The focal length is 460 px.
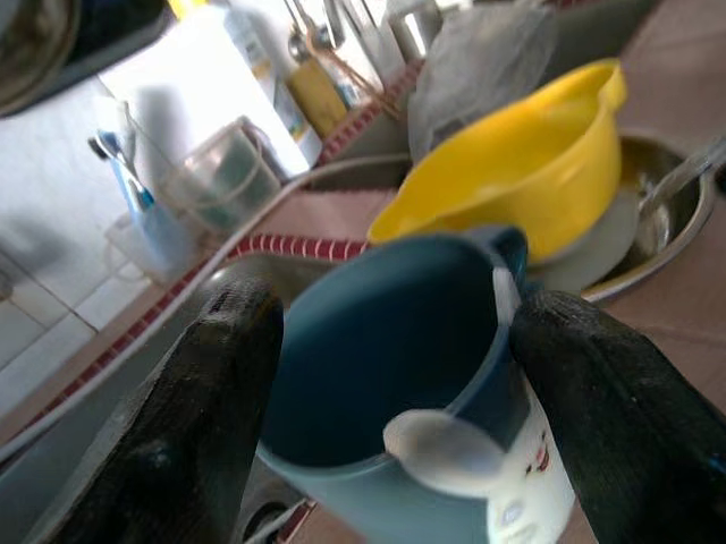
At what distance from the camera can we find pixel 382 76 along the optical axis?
2.220 feet

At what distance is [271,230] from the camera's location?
485mm

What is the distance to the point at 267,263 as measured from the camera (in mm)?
481

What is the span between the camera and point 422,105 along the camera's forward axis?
2.025ft

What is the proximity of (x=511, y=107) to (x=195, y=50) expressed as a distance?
0.383m

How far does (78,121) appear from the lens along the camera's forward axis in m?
0.479

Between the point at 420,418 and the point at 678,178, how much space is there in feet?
0.651

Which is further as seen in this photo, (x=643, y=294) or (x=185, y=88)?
(x=185, y=88)

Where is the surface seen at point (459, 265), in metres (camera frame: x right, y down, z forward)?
(0.030, -0.002, 0.142)

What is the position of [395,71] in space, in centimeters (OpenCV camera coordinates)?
(4.5, -30.5, 69.1)

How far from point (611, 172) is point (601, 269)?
4.3 centimetres

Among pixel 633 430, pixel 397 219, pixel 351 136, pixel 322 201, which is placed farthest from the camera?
pixel 351 136

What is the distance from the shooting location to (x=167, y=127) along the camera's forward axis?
0.540m

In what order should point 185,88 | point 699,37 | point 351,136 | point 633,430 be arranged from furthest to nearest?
point 351,136 > point 185,88 > point 699,37 > point 633,430

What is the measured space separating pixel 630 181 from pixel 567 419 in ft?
0.694

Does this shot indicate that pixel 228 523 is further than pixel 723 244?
No

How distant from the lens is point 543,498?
0.112 m

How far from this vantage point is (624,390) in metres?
0.064

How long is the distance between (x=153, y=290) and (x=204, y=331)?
19.43 inches

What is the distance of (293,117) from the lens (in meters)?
0.547

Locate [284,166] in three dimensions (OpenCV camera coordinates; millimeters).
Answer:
(-99, -129, 554)

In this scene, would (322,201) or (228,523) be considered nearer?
(228,523)

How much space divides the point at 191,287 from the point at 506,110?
35.9cm
